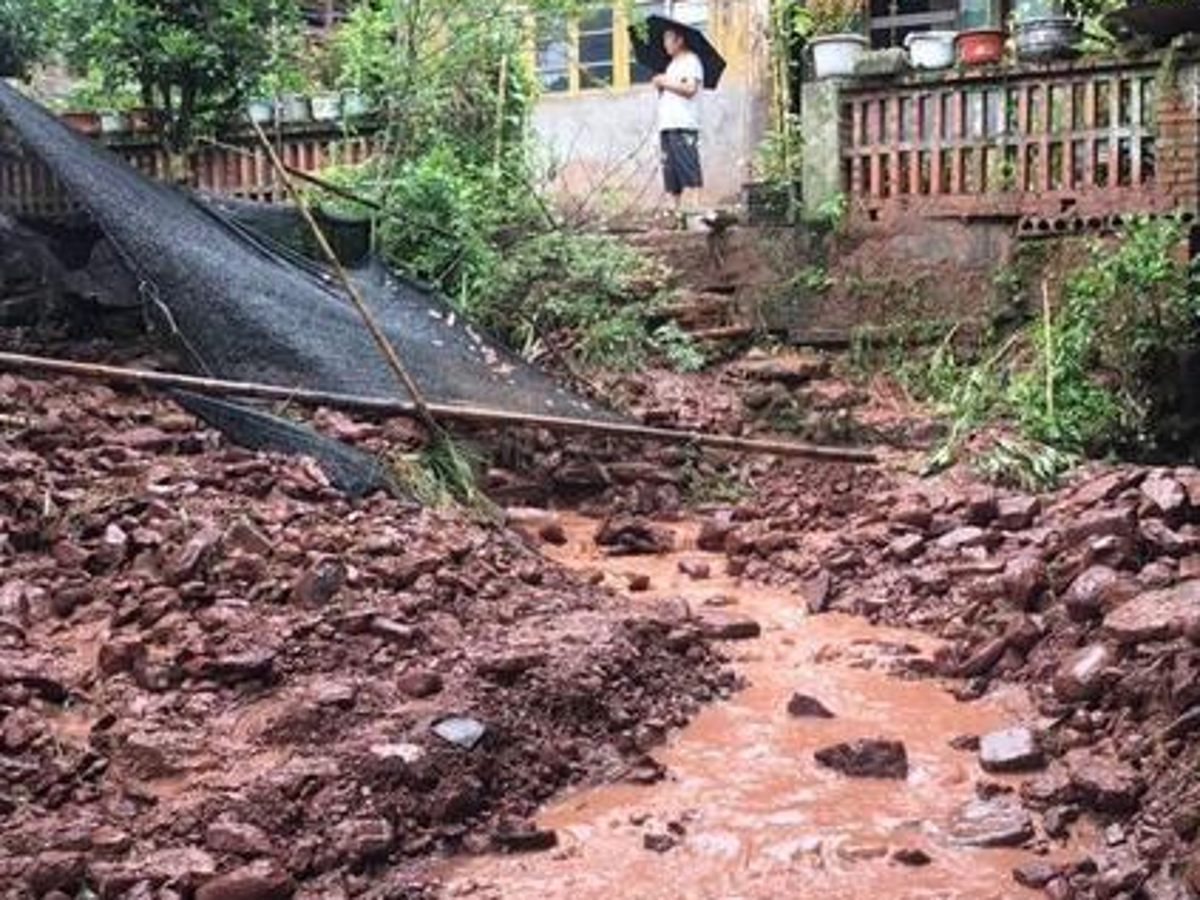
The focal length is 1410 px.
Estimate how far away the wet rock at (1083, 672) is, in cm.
415.8
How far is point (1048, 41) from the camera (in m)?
7.648
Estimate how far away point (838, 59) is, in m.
8.211
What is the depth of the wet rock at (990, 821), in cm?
345.7
